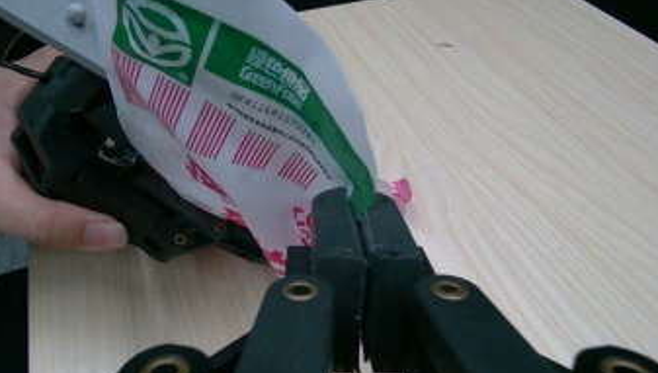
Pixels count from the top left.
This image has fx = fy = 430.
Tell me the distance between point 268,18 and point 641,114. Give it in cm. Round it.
My estimate is 40 cm.
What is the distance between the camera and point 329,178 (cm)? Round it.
Around 11 cm.
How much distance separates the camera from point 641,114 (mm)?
It's about 374 mm away.
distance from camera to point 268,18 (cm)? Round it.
8 cm.
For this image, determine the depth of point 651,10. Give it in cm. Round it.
Depth: 126 cm.
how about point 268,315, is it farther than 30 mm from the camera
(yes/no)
yes
